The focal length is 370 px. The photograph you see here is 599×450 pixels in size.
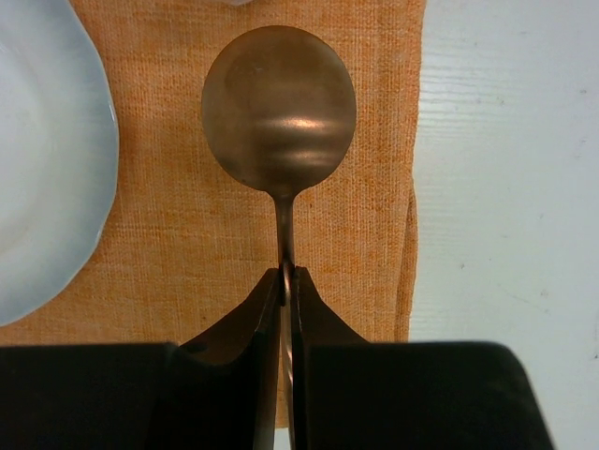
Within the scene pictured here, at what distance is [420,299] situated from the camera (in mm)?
228

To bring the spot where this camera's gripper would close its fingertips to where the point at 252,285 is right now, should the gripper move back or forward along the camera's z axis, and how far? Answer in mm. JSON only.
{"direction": "forward", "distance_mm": 50}

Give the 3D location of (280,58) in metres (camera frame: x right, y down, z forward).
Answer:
(-0.006, -0.052, 0.113)

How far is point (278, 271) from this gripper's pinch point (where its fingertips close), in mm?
12

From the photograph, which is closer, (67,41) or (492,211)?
(67,41)

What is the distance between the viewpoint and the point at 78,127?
152 mm

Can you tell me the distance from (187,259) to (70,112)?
84 millimetres

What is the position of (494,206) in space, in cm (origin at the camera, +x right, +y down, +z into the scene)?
(11.4, -1.2, 21.7)

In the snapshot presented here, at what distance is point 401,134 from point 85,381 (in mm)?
160

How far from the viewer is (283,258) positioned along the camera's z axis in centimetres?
14.4

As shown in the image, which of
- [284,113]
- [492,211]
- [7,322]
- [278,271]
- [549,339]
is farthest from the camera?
[549,339]

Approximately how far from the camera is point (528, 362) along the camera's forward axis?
0.248 metres

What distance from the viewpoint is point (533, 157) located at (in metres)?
0.212

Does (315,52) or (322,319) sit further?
(315,52)

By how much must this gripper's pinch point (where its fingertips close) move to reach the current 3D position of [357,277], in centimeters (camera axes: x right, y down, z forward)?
(3.5, 0.7, 4.8)

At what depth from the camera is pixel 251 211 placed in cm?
18.9

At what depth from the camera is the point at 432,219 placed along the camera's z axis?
0.215 m

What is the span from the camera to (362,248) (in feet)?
0.626

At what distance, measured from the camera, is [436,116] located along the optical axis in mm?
200

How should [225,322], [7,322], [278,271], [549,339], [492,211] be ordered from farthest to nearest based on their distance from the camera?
1. [549,339]
2. [492,211]
3. [7,322]
4. [278,271]
5. [225,322]

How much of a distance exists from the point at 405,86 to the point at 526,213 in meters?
0.118

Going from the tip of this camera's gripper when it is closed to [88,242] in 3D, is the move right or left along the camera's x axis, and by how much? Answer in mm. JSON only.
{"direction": "left", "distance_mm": 88}

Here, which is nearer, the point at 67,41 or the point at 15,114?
the point at 67,41

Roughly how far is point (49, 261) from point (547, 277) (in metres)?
0.279

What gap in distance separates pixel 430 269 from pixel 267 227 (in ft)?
0.342

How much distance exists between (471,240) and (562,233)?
60 millimetres

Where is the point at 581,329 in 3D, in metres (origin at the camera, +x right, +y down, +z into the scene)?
(0.188, 0.068, 0.245)
